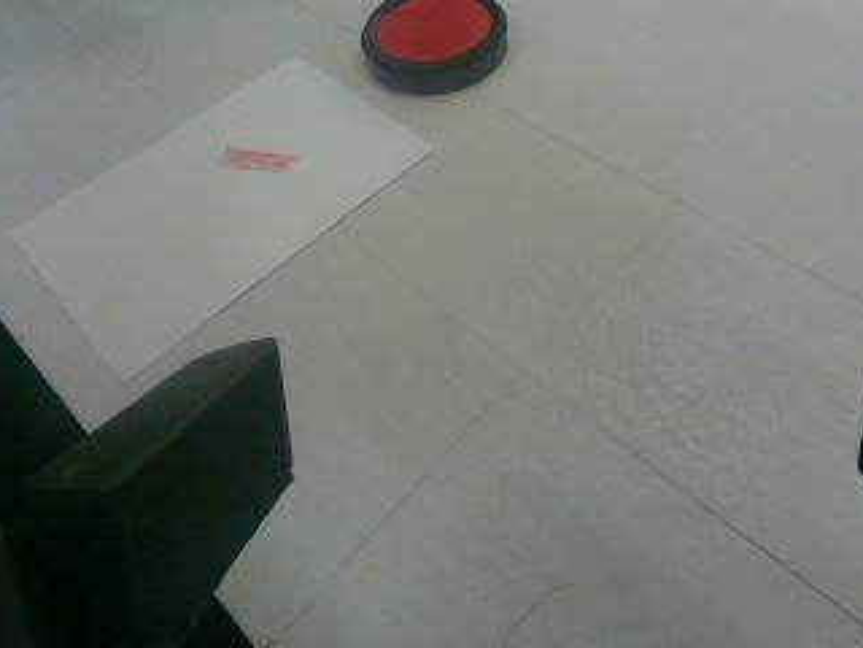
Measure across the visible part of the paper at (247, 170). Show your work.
True size ≈ 14.5 cm
Endpoints: (68, 307), (350, 93)
Apparent size = √((350 - 68)² + (307 - 93)²) = 354 px
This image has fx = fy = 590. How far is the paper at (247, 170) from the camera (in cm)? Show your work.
Distance = focal length × true size / apparent size = 590 × 14.5 / 354 = 24.2 cm
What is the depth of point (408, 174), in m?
0.242
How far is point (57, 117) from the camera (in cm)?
27.7
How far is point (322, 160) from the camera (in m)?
0.249
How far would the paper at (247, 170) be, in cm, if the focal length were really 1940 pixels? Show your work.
Distance = focal length × true size / apparent size = 1940 × 14.5 / 354 = 79.5 cm
